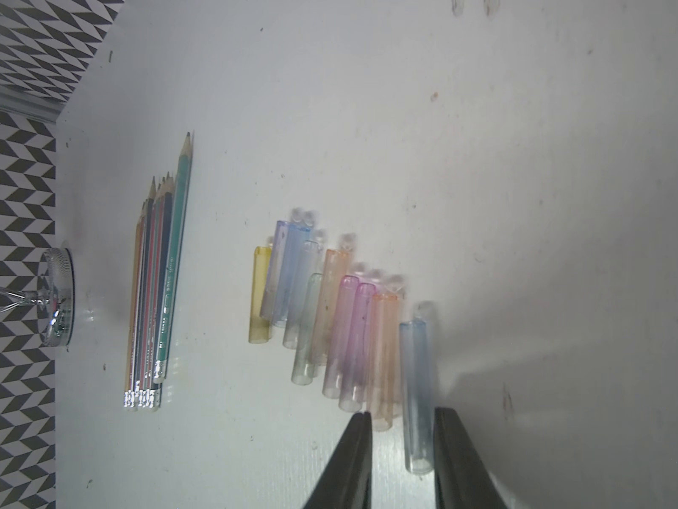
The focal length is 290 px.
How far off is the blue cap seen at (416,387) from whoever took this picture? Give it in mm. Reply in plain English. The range from the camera to the blue cap seen at (416,387) is 96 mm.
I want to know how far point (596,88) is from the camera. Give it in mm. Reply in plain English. Looking through the camera, point (596,88) is about 68 mm away.
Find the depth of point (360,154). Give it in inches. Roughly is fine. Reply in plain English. Relative to the camera, point (360,154) sits at a depth of 5 in.
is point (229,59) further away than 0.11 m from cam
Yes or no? yes
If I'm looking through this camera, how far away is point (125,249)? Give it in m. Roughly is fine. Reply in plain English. The depth of point (125,249) is 0.34 m.
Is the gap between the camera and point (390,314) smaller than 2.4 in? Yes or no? no
